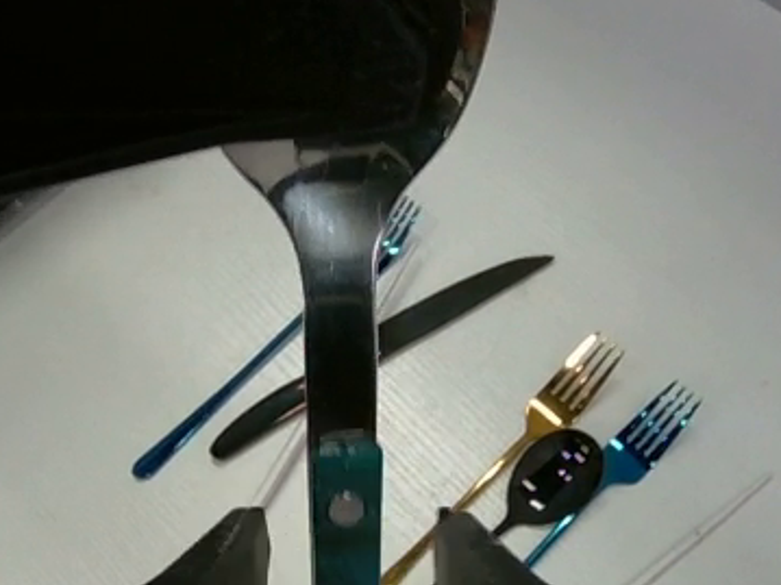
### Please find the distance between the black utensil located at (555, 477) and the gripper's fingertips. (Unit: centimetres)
Around 28.1 centimetres.

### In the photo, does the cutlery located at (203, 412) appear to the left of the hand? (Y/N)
Y.

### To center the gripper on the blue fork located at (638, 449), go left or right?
Right.

